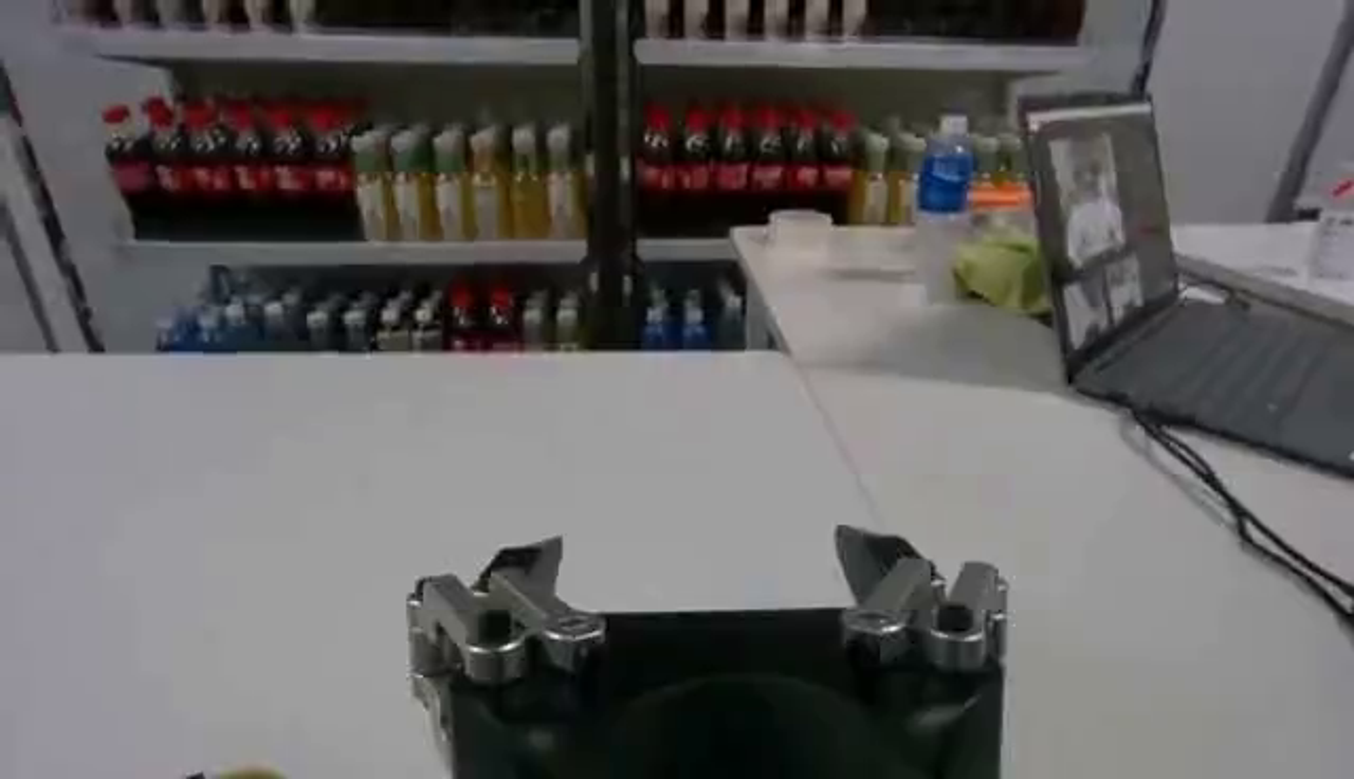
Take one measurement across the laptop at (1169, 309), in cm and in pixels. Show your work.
Physical size ≈ 31.8 cm
Endpoints: (1029, 151), (1305, 463)
Size in pixels = √((1305 - 1029)² + (463 - 151)²) = 417 px
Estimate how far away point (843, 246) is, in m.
1.12
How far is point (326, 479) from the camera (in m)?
0.47
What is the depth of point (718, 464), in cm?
49.7
